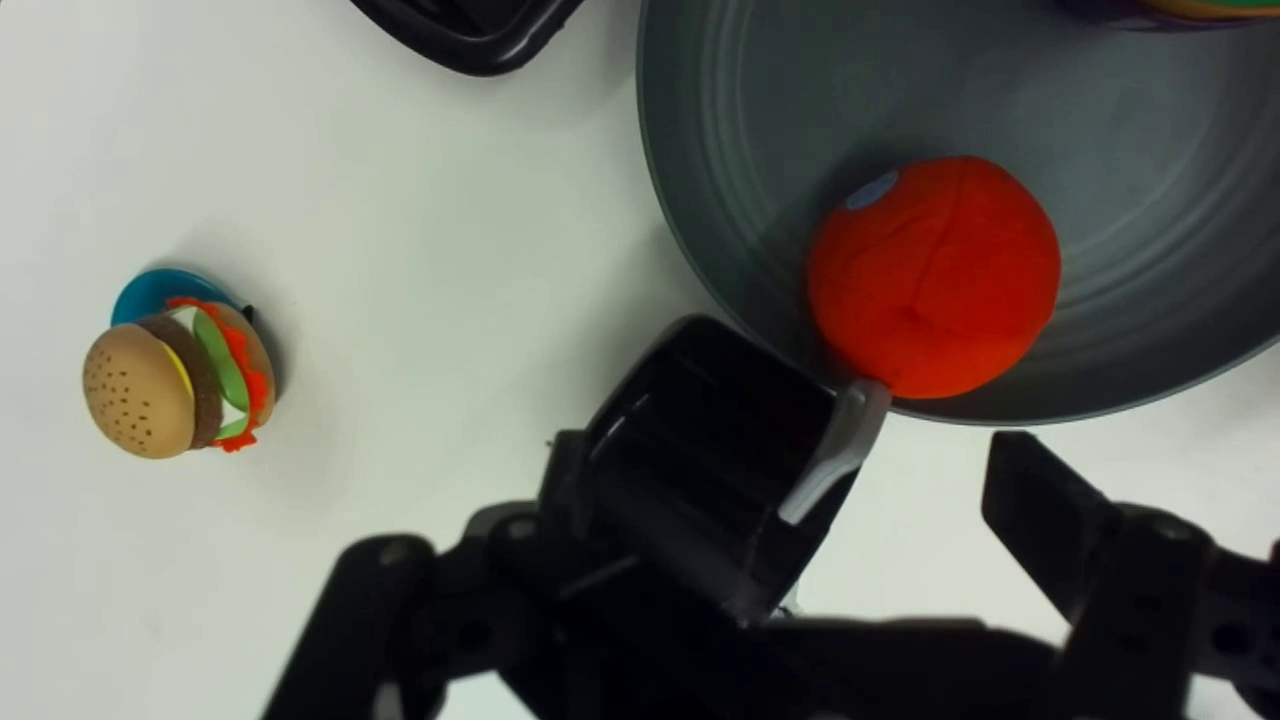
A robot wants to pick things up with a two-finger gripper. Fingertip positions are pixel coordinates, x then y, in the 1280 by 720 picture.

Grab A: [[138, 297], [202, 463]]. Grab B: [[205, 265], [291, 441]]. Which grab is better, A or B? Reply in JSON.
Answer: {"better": "A", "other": "misses"}

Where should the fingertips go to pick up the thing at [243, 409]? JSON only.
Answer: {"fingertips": [[138, 294], [223, 462]]}

